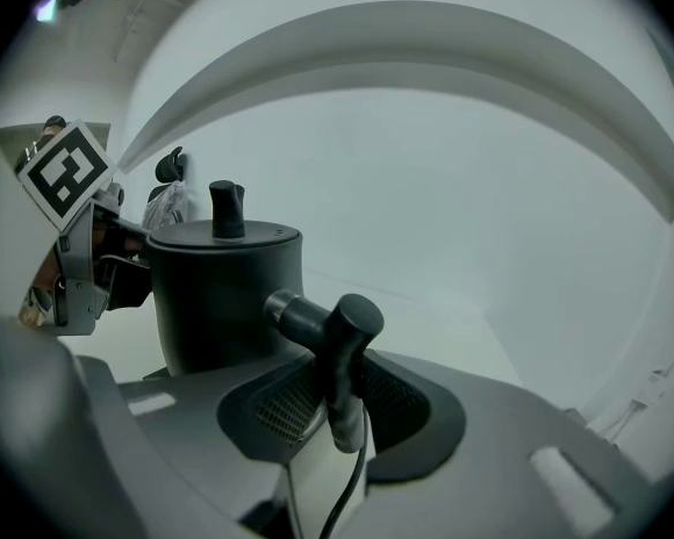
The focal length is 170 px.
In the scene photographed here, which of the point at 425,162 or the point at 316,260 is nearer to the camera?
the point at 425,162

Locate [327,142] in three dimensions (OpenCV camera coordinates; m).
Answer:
(-0.033, -0.368, 0.440)

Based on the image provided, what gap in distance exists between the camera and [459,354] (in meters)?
0.298

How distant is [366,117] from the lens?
0.380m

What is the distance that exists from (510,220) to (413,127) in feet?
1.142

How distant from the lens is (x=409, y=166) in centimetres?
38.3

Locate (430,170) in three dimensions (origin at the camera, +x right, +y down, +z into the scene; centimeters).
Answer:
(23.1, -24.9, 36.6)

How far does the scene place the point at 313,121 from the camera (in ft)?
1.423

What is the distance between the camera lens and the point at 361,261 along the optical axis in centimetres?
50.7

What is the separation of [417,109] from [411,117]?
3.0 cm

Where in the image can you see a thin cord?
[349,486]

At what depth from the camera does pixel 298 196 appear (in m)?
0.524

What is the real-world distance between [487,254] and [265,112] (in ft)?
2.780

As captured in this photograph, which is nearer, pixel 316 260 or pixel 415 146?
pixel 415 146

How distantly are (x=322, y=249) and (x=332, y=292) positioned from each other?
139 mm

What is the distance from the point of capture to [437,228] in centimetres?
40.1

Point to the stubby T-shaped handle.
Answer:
(335, 325)

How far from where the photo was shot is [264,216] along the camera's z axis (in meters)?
0.594
